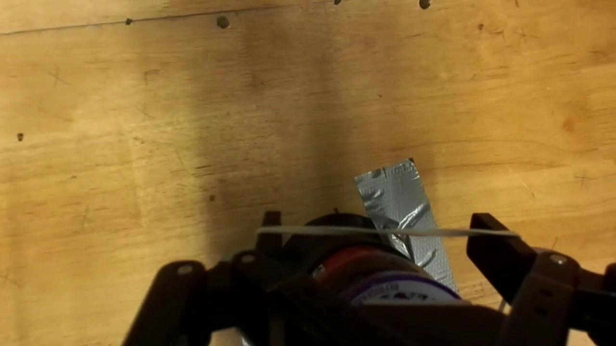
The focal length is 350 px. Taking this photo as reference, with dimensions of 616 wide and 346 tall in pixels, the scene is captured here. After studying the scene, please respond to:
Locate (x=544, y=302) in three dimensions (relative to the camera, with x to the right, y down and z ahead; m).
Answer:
(0.058, 0.032, 0.087)

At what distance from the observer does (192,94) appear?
258 mm

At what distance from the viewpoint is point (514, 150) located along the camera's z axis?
272 mm

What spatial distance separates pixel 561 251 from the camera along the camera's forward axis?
0.27 m

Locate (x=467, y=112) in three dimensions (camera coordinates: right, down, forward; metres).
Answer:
(0.121, -0.048, 0.272)

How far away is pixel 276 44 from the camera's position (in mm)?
262

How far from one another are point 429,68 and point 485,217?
0.525ft

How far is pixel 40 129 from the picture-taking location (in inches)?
9.92

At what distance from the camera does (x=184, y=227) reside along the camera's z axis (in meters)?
0.26

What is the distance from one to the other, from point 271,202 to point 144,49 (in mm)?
145

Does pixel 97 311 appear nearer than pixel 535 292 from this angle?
No

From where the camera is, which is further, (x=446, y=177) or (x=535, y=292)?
(x=446, y=177)

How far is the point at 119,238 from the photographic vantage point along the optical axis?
252 millimetres

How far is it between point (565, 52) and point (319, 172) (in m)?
0.21

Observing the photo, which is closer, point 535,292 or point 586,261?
point 535,292

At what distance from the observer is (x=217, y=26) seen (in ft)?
0.85

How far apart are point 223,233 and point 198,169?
0.05 meters

